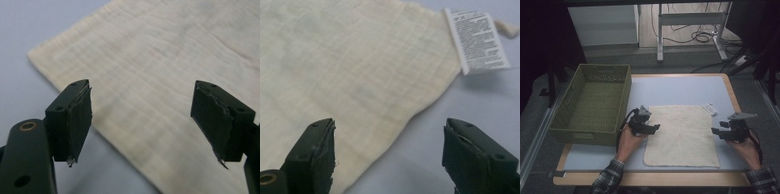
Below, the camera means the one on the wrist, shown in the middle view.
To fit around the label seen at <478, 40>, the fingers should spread 1.4 in.
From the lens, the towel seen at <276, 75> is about 7.2 in away.
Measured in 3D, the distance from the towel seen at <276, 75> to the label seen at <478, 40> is 6.4 in.
